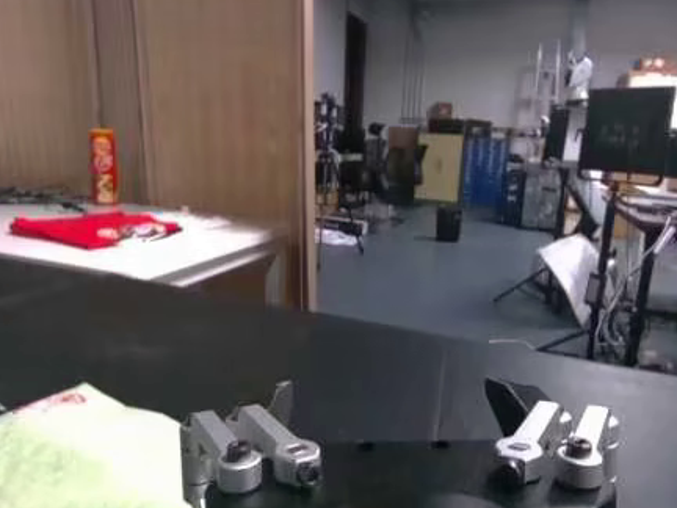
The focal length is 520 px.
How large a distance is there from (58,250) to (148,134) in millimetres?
731

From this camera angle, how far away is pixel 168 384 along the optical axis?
469mm

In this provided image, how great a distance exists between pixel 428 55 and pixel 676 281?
16.723 ft

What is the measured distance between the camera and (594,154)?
2.017 metres

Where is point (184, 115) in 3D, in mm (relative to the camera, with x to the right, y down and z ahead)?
(-454, -409, 1559)

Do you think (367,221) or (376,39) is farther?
(376,39)

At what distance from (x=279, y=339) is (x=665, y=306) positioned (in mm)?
3299

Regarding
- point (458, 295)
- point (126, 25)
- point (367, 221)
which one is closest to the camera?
point (126, 25)

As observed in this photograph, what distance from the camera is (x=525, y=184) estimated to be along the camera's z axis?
6.221m

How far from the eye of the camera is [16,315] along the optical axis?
61.7 centimetres

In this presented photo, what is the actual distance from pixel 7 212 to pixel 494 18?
23.881ft

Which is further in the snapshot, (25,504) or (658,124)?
(658,124)

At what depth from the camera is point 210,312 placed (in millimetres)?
651

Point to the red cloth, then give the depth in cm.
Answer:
(94, 228), 103.7 cm

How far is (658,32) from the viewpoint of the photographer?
6.479 meters

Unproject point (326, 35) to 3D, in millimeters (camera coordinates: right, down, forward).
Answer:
(-151, -2970, 7111)

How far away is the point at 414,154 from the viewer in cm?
755.5

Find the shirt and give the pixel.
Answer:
[35,474]

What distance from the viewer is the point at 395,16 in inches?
295.39
